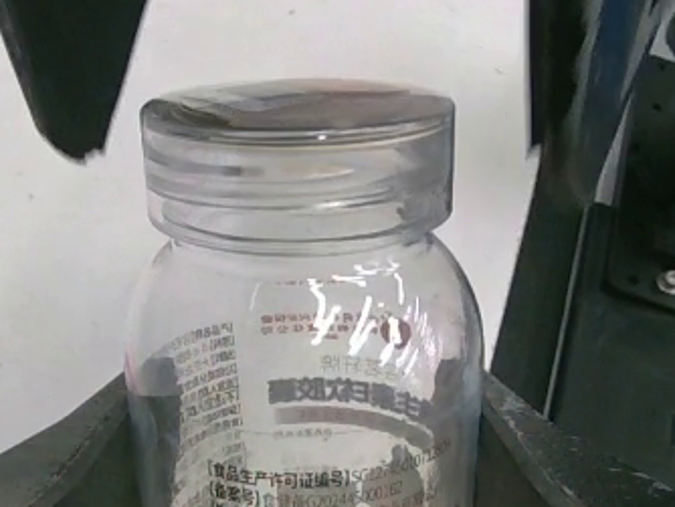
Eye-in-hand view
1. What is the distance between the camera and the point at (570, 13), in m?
0.092
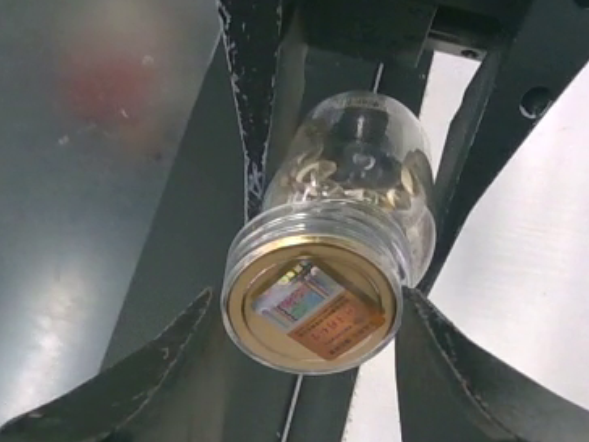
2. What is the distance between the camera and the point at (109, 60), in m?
0.508
